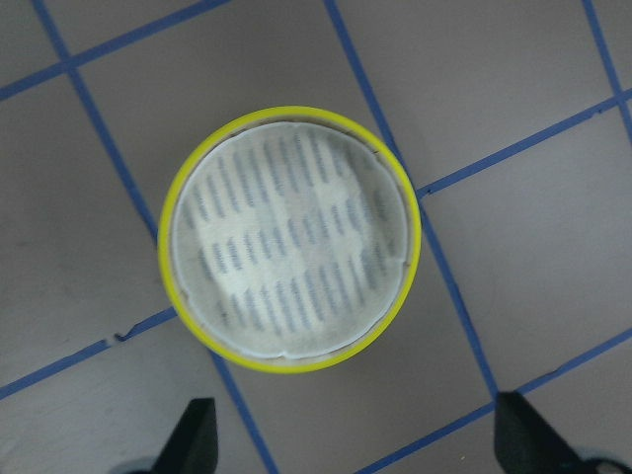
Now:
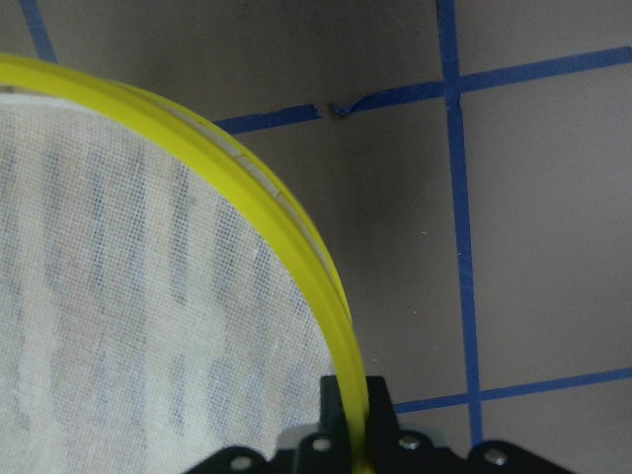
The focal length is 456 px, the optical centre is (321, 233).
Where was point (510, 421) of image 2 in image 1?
out of view
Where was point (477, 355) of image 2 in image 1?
out of view
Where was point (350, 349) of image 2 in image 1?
moved
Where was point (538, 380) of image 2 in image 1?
out of view
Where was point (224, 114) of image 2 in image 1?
[33, 368]
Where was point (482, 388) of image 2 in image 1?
out of view
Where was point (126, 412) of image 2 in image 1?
out of view
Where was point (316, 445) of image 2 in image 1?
on the gripper
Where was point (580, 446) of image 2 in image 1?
out of view
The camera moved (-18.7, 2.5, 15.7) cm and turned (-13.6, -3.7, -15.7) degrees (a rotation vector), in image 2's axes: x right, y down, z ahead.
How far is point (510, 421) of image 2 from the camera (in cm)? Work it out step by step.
Match in image 1: out of view, so can't triangulate
Depth by eye ≈ 37.3 cm
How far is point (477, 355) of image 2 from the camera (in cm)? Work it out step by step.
Match in image 1: out of view, so can't triangulate
Depth by eye ≈ 35.1 cm
